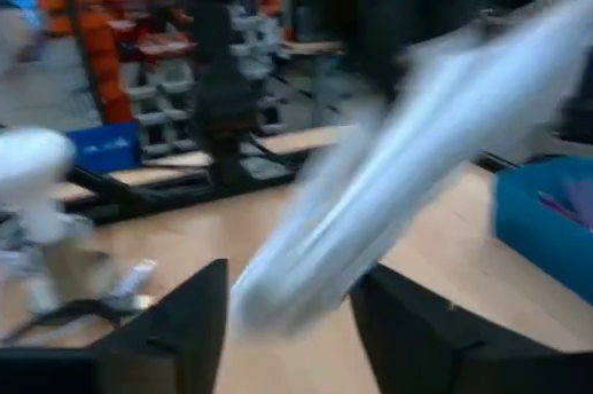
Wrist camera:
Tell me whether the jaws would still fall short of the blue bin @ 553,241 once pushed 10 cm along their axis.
Yep
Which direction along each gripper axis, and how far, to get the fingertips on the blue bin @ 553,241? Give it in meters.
The fingertips will meet the blue bin @ 553,241 after a gripper-frame move of 0.275 m right, 0.096 m down and 0.219 m forward.
